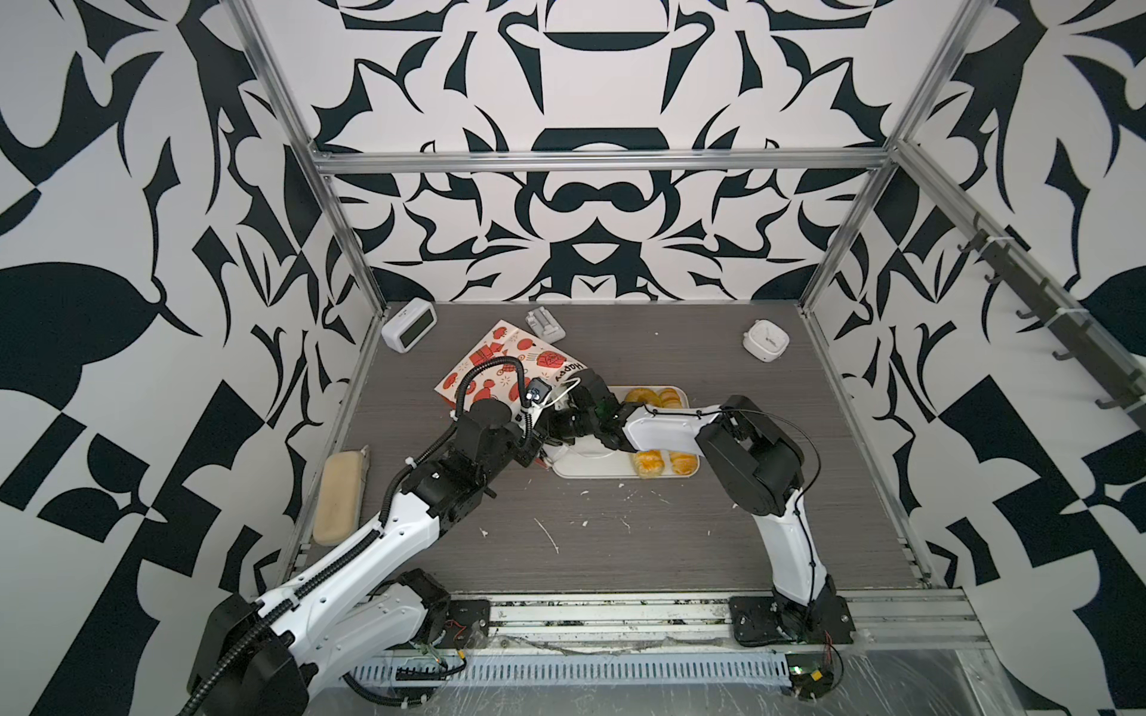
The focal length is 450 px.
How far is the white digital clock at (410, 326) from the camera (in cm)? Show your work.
Physical size ≈ 14.3 cm
Edges: (389, 347), (431, 305)
Size in the image = √((431 - 389)² + (347 - 305)²) = 59 px
Distance from the camera = focal length × physical size / size in the image = 450 × 14.3 / 59 = 109.1 cm
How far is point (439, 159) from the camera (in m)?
0.954
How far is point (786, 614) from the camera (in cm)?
66.2
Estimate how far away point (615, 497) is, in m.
0.891
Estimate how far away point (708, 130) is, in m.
0.922
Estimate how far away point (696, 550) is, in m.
0.828
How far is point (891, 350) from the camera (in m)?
0.954
